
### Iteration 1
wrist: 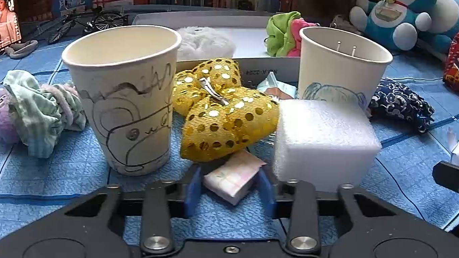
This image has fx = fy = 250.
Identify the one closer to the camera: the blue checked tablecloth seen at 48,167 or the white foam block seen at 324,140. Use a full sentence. Comparing the blue checked tablecloth seen at 48,167 and the white foam block seen at 324,140, the smaller distance from the camera belongs to the white foam block.
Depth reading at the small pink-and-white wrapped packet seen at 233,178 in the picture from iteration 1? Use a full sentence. The camera sees the small pink-and-white wrapped packet seen at 233,178 in the picture from iteration 1 at a depth of 15.8 centimeters.

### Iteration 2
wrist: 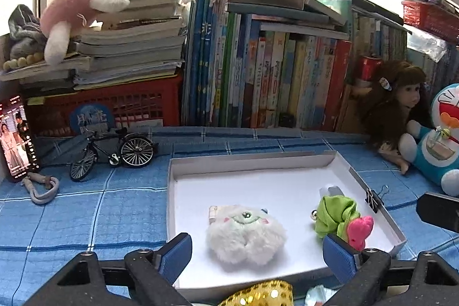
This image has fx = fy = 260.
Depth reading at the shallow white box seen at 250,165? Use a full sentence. The distance from the camera to the shallow white box seen at 250,165 is 44.1 centimeters.
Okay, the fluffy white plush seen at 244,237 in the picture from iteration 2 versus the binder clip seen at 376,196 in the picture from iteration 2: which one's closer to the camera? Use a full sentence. When the fluffy white plush seen at 244,237 in the picture from iteration 2 and the binder clip seen at 376,196 in the picture from iteration 2 are compared by distance to the camera, the closer is the fluffy white plush.
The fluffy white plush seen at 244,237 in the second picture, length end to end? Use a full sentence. The maximum extent of the fluffy white plush seen at 244,237 in the second picture is roughly 9.5 centimeters.
